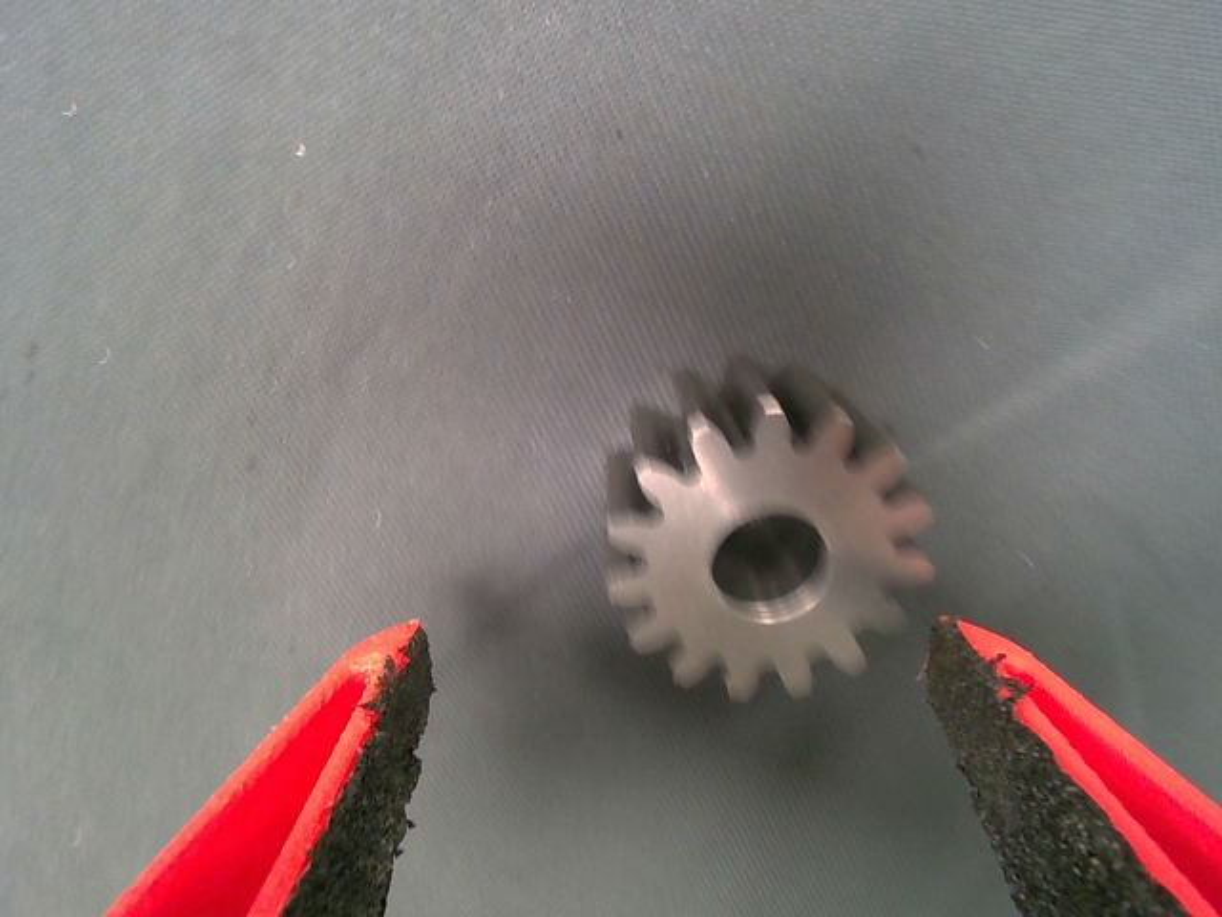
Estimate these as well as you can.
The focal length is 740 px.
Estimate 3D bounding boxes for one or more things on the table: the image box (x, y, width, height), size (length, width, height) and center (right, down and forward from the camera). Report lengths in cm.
- metal gear: [607, 363, 327, 338]; [4.4, 4.3, 1.7]; [2.1, 1.1, 10.9] cm

